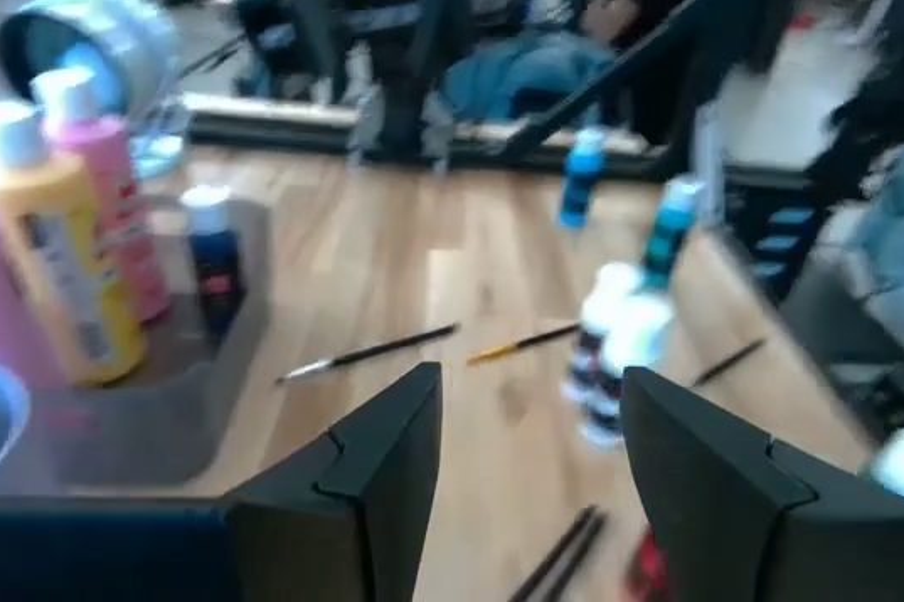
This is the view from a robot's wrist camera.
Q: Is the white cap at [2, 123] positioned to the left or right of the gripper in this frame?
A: Left.
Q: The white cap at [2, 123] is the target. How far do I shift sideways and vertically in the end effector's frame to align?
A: 24.1 cm to the left, then 4.8 cm up.
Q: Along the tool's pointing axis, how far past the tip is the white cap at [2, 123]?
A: 17.5 cm.
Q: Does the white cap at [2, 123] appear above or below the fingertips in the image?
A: Above.
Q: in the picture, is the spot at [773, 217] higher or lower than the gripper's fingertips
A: Higher.
